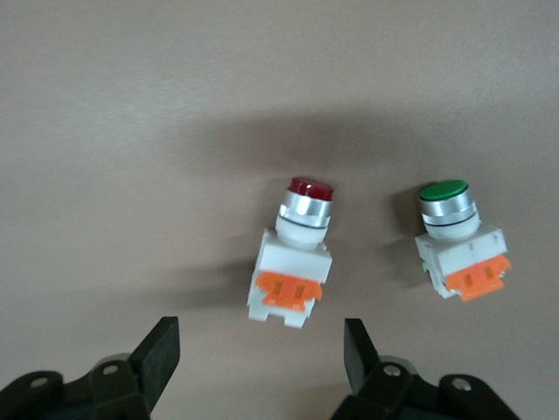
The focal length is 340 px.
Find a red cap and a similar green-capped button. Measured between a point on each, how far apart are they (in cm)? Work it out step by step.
Red cap: at (303, 185), depth ≈ 18.6 cm
Similar green-capped button: at (445, 190), depth ≈ 18.7 cm
Offset across the image ≈ 7.9 cm
Depth offset = 18.7 − 18.6 = 0.1 cm
Straight-line distance = √(offset across the image² + depth offset²) = √(7.9² + 0.1²) = 7.9 cm
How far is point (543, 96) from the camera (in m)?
0.193
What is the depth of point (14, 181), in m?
0.189
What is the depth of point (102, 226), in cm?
19.8
